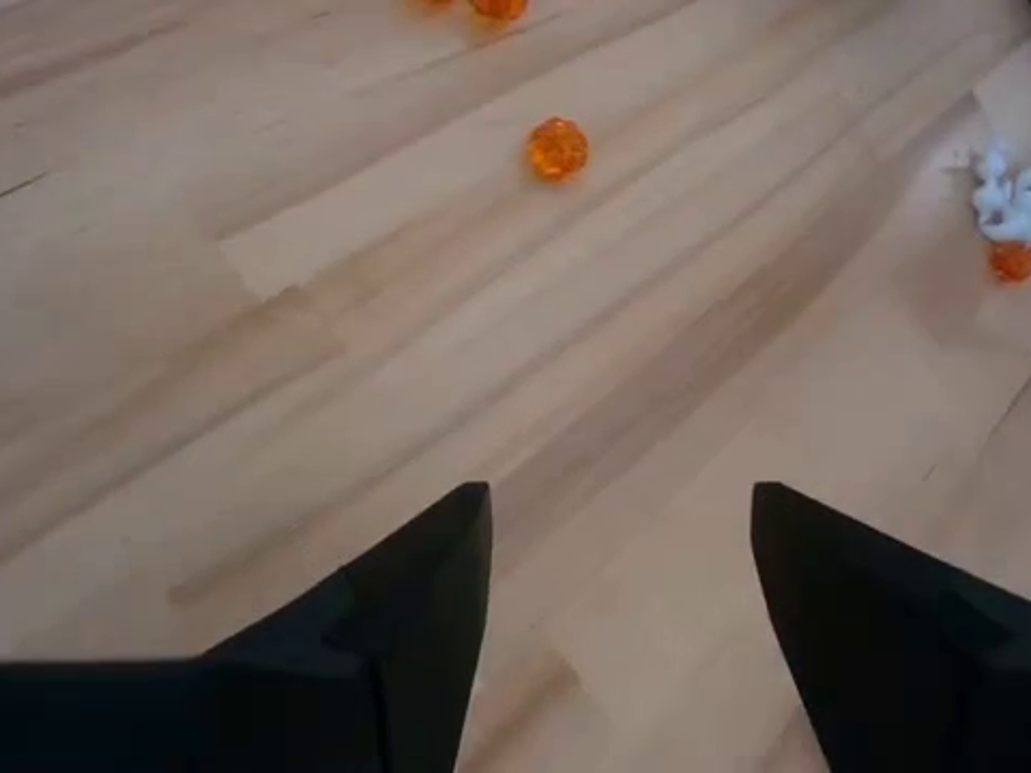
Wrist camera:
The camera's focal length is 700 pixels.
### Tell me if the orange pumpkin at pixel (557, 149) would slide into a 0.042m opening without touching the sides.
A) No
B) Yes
B) Yes

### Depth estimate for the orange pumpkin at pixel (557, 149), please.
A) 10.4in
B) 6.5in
A) 10.4in

